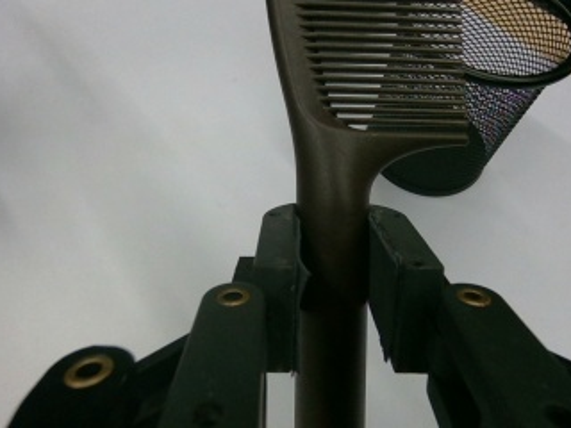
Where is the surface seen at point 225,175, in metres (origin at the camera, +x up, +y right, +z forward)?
(0.025, -0.038, 0.253)

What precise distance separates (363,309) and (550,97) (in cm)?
30.7

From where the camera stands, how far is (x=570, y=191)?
0.252 m

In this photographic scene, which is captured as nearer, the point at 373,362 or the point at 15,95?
the point at 373,362

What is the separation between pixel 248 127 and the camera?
0.274 m

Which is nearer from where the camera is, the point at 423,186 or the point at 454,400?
the point at 454,400

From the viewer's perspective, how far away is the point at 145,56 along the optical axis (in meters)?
0.307

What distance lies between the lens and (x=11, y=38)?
0.313 meters

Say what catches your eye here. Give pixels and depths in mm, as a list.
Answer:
- brown comb (341, 168): 79 mm

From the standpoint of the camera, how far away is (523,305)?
0.213m

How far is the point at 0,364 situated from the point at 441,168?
256 mm

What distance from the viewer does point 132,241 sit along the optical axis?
229mm

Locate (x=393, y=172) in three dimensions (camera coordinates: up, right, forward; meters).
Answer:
(0.027, 0.069, 0.246)

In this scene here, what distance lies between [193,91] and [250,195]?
10.1 centimetres

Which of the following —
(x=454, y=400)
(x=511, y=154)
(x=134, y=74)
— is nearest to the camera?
(x=454, y=400)

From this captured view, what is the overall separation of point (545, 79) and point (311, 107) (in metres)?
0.139

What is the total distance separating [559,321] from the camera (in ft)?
0.684

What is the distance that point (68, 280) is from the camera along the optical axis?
0.216 m
